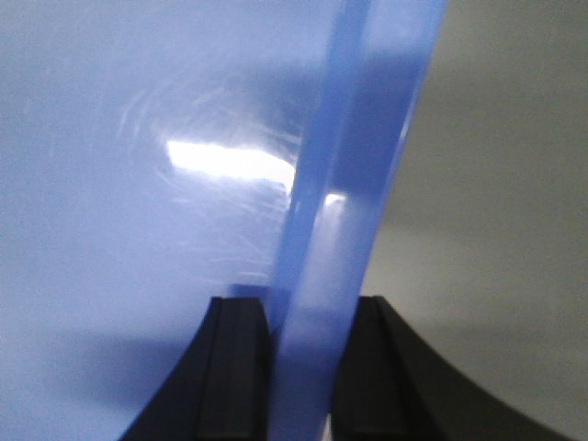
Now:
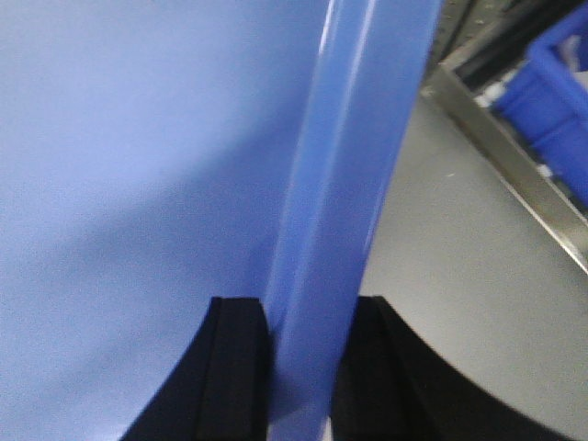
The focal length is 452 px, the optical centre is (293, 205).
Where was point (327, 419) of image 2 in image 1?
[327, 418]
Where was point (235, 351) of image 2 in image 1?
[236, 351]
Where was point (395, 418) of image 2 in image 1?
on the gripper
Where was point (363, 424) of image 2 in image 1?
on the gripper
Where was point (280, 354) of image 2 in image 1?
[281, 354]
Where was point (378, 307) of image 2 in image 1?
on the gripper
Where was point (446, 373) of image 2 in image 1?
on the gripper
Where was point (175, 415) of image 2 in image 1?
on the gripper
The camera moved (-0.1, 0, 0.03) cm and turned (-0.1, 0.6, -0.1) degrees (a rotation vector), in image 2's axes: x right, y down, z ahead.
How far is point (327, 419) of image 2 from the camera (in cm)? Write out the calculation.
Same point in image 1: (327, 418)
Lens distortion: small
Without the rotation = (327, 418) rotated by (0.1, -0.6, 0.1) degrees = (322, 417)
Parallax in x = 322 - 327 = -5 px, too small to triangulate
Depth by eye ≈ 9.8 cm
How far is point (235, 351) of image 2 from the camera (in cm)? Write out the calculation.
Same point in image 1: (236, 351)
Lens distortion: small
Without the rotation = (236, 351) rotated by (0.1, -0.6, 0.1) degrees = (231, 350)
Parallax in x = 231 - 235 = -4 px, too small to triangulate
Depth by eye ≈ 8.7 cm
